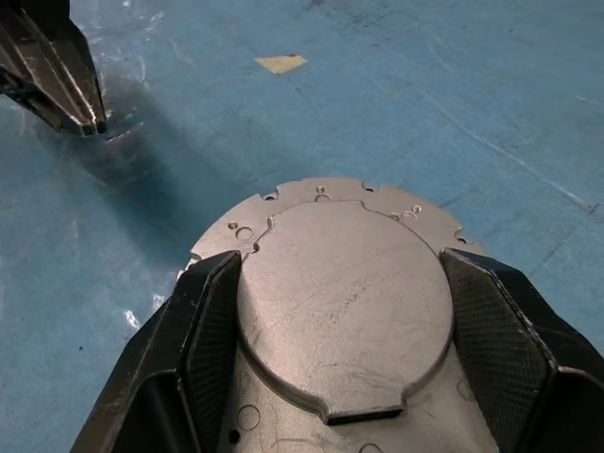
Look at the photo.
How long would a straight line from the raised silver lid at (x=345, y=311) to the point at (x=279, y=226) be?
Answer: 1.2 inches
How far is the point at (x=186, y=109) away from the point at (x=289, y=288)?
Answer: 6.6 inches
Distance from the point at (x=561, y=324) to the point at (x=442, y=128)?
Answer: 5.7 inches
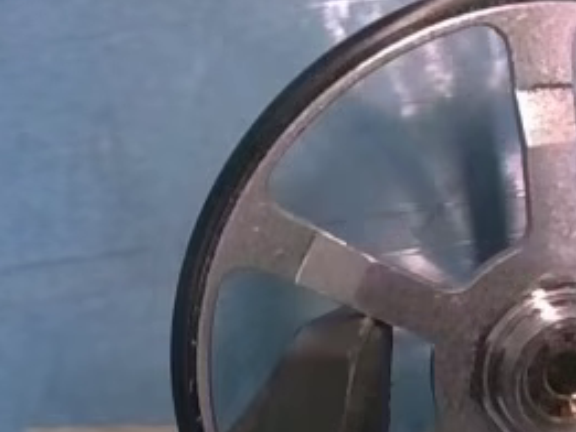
How long would a straight line from the spoked rotor at (x=532, y=327) to the point at (x=400, y=314) be?
Answer: 0.6 inches
How far is the point at (x=480, y=195) away from the point at (x=142, y=5)?
Answer: 2.3 inches
Distance from the point at (x=102, y=300) to the point at (x=235, y=76)?
Answer: 1.5 inches
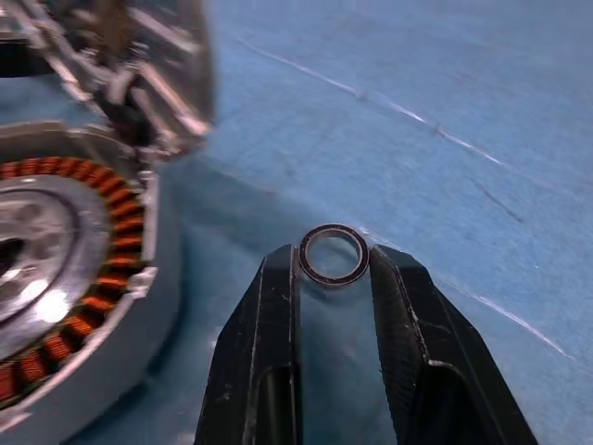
How long would a straight line from the point at (x=579, y=324) to the point at (x=69, y=168) be?
Answer: 6.4 inches
How far is the point at (x=176, y=59) away from the point at (x=63, y=393)?
Answer: 2.8 inches
Distance from the point at (x=185, y=279) to the point at (x=113, y=405)?
Answer: 1.5 inches
